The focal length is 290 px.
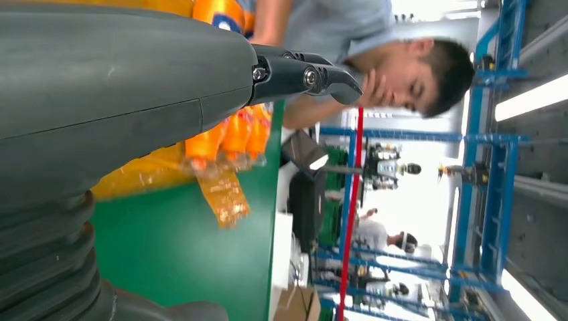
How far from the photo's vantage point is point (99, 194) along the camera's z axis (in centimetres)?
36.3
